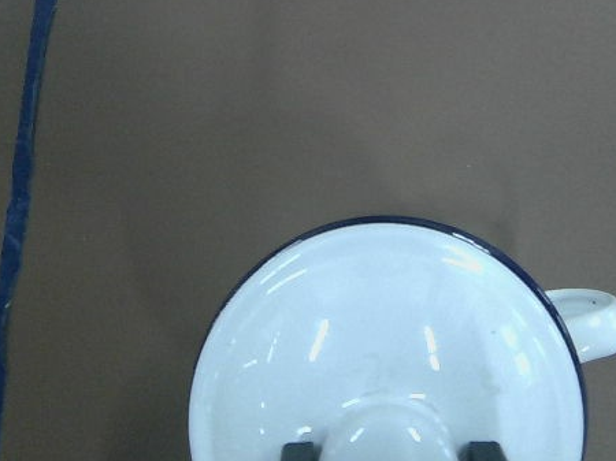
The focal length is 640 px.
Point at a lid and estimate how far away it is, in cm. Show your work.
Location: (381, 311)
Opposite edges: (207, 339), (570, 339)
Apparent span = 570 − 207 = 363 px
Actual span ≈ 10.4 cm
Depth = focal length × actual span ÷ apparent span = 640 × 10.4 ÷ 363 = 18.3 cm
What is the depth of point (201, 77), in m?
0.289
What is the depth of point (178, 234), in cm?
28.4
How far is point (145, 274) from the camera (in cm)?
28.3
